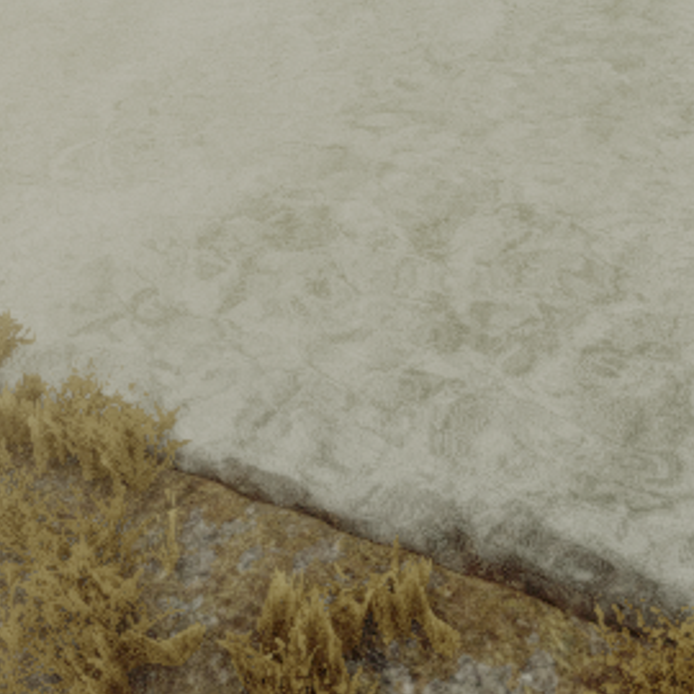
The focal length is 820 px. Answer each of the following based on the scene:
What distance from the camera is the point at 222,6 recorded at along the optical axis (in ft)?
27.8

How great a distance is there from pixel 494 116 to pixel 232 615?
4362 millimetres

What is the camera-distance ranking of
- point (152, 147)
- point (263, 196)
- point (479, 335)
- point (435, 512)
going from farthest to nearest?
point (152, 147) → point (263, 196) → point (479, 335) → point (435, 512)

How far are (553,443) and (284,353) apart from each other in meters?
1.66

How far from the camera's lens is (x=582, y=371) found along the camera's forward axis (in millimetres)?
4787

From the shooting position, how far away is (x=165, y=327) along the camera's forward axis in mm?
5478

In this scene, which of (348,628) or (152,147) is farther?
(152,147)

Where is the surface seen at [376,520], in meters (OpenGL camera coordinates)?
(0.12, -0.79, -4.12)

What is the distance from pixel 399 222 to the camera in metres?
5.82

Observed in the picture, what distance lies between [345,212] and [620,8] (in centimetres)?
330

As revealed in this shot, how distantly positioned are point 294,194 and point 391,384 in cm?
202

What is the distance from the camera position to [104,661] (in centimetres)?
324

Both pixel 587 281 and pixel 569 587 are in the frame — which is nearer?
pixel 569 587

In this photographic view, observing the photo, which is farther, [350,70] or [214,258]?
[350,70]

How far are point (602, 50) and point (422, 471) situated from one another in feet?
13.9

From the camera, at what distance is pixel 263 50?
7707mm

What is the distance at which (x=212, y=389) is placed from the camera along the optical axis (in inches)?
197

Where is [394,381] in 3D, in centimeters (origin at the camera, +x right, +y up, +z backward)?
(26, -17, -491)

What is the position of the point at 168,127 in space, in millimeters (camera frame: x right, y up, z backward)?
(-1628, 2009, -7134)

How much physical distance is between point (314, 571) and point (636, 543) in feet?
4.75

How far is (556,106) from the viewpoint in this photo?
638 centimetres

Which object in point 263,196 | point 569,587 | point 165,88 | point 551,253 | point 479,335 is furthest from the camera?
point 165,88

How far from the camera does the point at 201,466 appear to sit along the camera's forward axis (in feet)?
14.5
